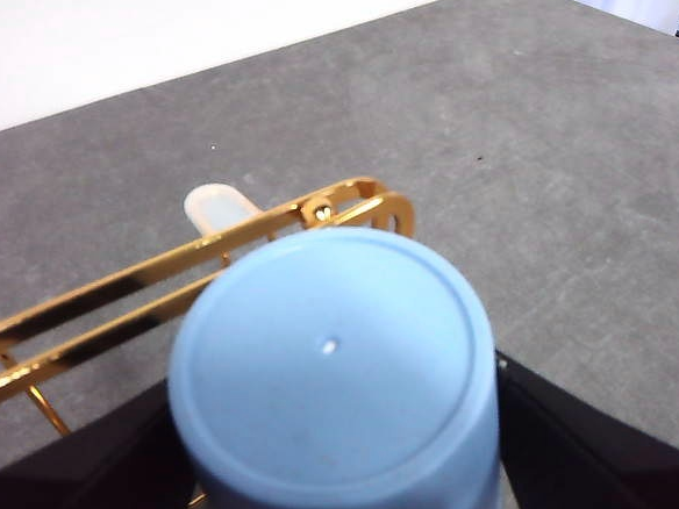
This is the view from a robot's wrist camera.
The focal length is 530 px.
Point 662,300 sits 13.0 inches from the camera.
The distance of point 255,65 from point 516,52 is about 11.2 inches.
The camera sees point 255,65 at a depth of 22.1 inches.
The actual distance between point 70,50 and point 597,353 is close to 19.0 inches.
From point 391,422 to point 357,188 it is 3.1 inches.
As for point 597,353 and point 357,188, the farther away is point 597,353.
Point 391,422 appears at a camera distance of 3.2 inches.
